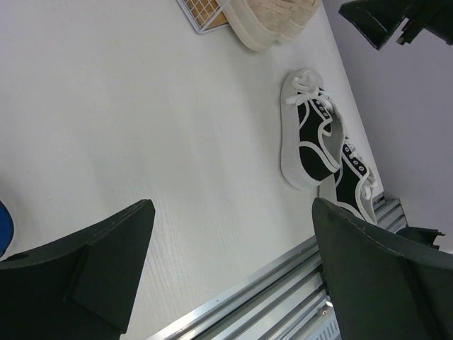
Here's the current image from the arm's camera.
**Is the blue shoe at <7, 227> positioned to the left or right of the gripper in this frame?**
left

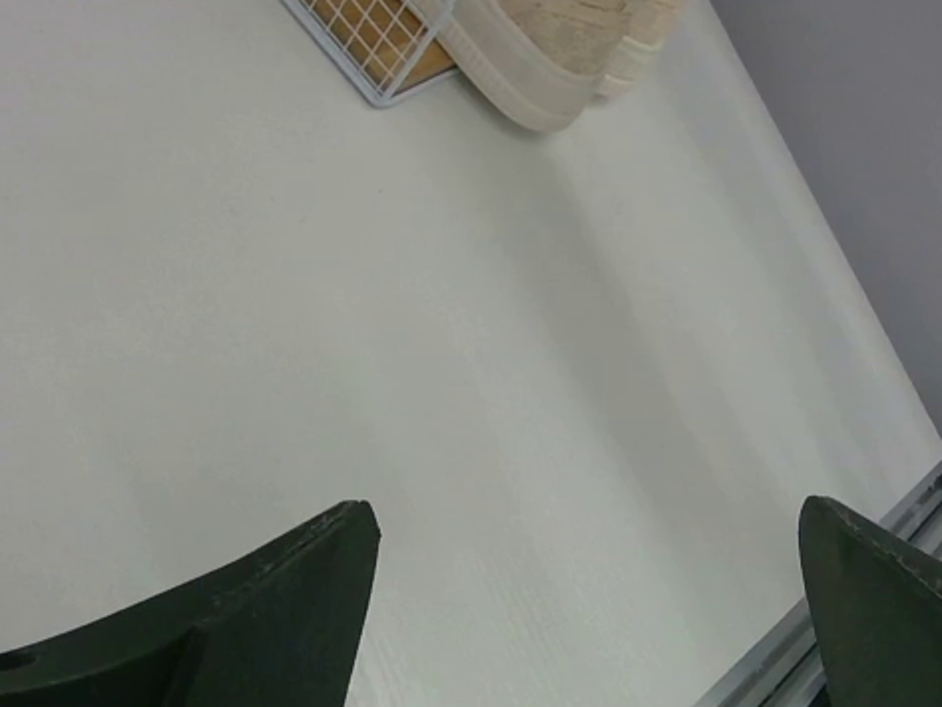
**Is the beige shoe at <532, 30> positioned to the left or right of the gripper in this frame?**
left

